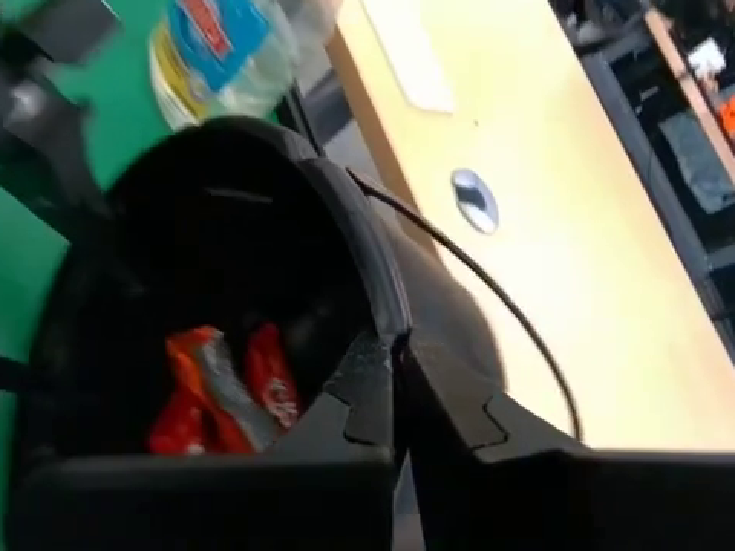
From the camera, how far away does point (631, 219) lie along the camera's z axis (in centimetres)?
87.5

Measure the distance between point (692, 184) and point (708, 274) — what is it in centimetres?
62.1

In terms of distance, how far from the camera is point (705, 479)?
0.035 meters

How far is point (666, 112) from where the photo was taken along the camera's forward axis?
3449mm

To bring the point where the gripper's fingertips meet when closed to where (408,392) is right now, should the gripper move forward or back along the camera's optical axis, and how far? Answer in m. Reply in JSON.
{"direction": "back", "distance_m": 0.020}

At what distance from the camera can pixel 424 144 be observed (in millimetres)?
508

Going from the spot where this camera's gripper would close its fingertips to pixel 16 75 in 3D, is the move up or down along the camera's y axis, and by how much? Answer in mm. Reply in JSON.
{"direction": "up", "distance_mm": 85}

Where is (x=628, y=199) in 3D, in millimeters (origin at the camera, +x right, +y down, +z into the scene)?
(468, -136, 911)

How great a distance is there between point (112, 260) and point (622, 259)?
0.749 metres

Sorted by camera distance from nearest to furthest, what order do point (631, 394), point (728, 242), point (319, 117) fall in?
point (319, 117) < point (631, 394) < point (728, 242)

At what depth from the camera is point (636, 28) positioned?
3472mm

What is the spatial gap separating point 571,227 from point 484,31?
1.040ft

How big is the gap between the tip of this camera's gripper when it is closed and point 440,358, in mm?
23

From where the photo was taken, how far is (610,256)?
74.0 cm

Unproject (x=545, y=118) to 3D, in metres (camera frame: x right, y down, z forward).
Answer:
(0.273, -0.242, 0.775)

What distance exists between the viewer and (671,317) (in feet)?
2.704

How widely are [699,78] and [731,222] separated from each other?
970 millimetres

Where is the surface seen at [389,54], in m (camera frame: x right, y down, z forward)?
(0.023, -0.234, 0.526)

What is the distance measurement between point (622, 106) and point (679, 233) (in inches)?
38.09

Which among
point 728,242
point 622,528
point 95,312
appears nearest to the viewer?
point 622,528

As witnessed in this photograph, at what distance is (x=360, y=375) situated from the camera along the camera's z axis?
0.266 ft

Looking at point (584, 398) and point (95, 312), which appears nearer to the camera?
point (95, 312)

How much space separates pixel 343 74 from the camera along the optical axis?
19.19 inches

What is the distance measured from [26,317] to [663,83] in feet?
13.390

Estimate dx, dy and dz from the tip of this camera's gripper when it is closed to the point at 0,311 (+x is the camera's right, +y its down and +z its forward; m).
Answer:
(-0.183, -0.001, 0.121)

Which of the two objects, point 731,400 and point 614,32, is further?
point 614,32
